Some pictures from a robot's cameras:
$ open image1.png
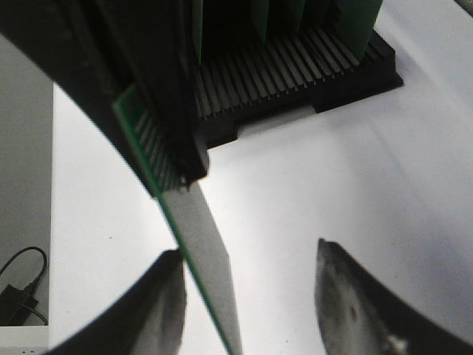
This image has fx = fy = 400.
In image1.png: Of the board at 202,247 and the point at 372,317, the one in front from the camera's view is the point at 372,317.
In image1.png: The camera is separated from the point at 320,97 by 39.1 cm.
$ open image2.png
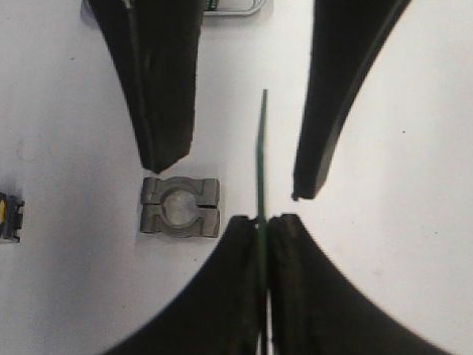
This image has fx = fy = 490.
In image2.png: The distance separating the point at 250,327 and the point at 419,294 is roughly 26.8 cm.
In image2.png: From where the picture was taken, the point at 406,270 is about 32.4 cm away.
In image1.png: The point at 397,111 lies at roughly 38.3 cm from the camera.
